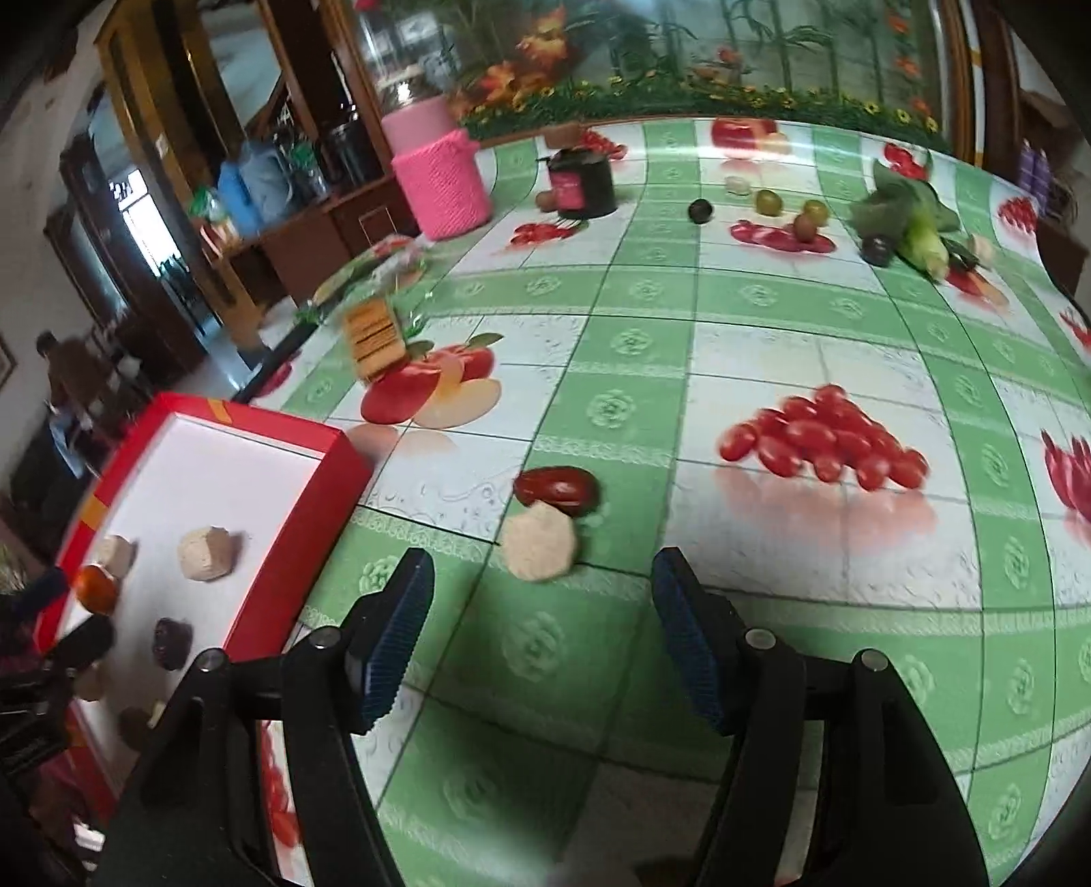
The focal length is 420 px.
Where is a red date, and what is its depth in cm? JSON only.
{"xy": [558, 488], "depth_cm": 14.2}
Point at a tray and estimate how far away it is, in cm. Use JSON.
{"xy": [328, 492], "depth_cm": 15.8}
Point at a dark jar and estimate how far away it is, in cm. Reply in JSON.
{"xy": [584, 185], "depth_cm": 30.4}
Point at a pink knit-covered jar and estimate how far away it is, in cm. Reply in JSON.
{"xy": [440, 175], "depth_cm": 31.7}
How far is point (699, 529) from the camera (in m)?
0.133
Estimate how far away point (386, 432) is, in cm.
20.2
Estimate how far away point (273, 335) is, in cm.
152.9
